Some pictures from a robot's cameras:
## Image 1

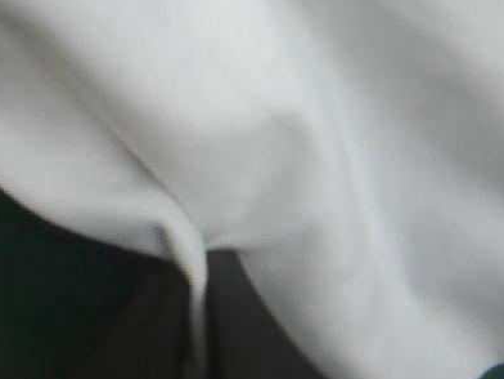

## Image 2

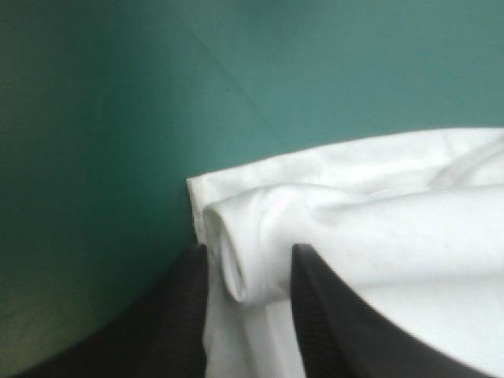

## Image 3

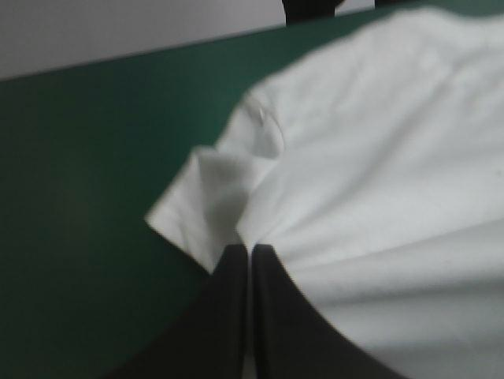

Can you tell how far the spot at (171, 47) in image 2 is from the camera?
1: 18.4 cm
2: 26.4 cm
1
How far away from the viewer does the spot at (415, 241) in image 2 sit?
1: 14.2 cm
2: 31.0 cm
1
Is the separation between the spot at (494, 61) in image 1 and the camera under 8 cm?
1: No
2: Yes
1
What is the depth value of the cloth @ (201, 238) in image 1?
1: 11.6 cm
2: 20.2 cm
1
